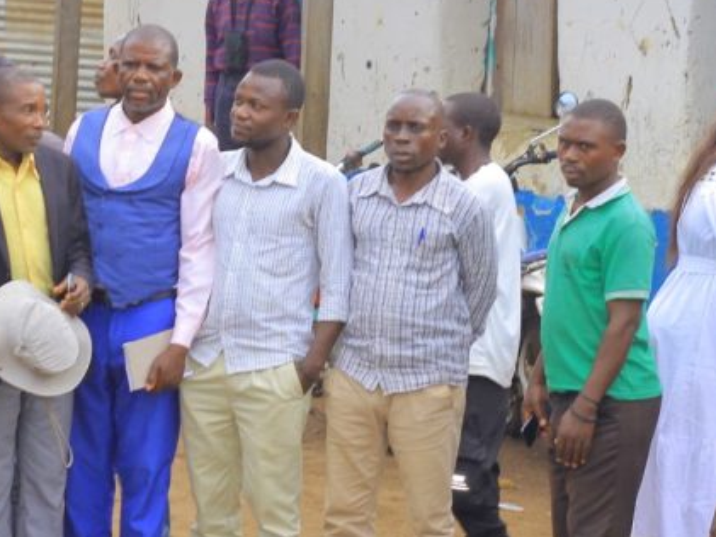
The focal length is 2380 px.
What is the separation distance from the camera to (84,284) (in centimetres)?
719

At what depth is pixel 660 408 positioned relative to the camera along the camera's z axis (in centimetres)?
728

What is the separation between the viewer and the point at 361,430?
7.33m

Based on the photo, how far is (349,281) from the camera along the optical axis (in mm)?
7291

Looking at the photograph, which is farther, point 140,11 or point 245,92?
point 140,11

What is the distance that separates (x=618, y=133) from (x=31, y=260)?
1808 mm

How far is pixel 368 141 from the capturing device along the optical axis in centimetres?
1303

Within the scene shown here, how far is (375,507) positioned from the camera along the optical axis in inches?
292

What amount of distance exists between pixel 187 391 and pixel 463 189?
107cm

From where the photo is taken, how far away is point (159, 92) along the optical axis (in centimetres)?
736

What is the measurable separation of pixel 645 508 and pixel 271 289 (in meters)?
1.37

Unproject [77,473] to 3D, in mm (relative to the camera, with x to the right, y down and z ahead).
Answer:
(-892, 651, 7544)

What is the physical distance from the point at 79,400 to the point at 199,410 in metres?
0.39

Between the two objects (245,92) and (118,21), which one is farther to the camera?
(118,21)

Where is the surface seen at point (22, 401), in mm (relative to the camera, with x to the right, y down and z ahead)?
(-1036, 412, 7343)

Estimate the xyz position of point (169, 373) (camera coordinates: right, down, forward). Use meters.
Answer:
(-0.58, 0.32, 7.32)

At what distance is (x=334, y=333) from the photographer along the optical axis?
24.0ft

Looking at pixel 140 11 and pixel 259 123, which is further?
pixel 140 11

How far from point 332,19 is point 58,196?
5.81 meters

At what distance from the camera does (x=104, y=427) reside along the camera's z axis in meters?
7.49

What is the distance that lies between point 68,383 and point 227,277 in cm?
58
